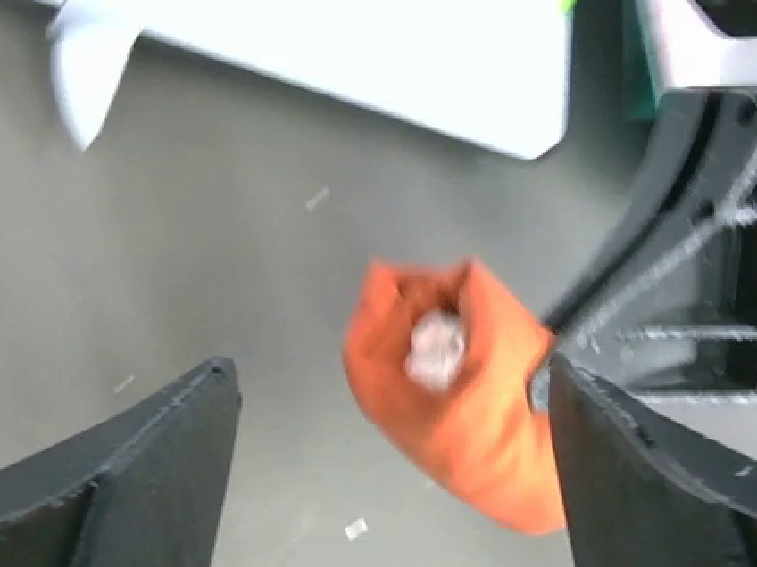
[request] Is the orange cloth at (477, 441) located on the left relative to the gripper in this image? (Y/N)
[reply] N
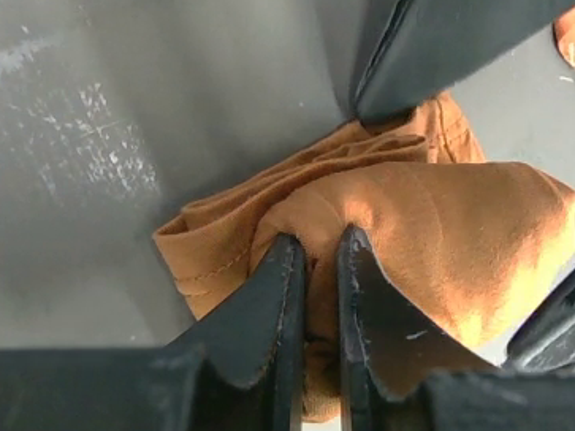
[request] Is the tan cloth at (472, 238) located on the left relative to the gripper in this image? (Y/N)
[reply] N
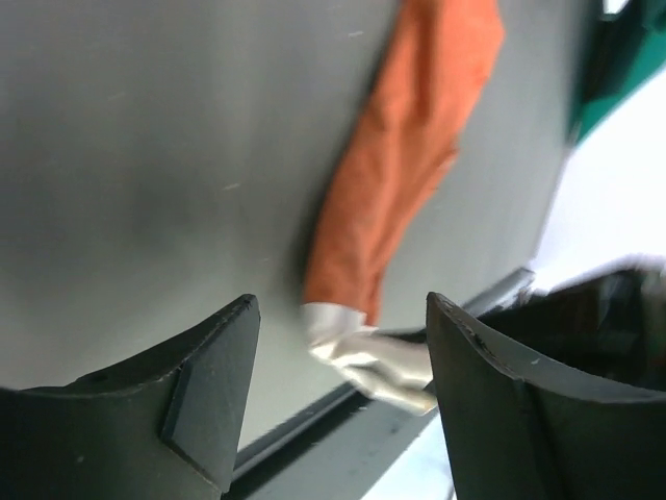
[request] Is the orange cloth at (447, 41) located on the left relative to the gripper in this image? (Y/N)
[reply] N
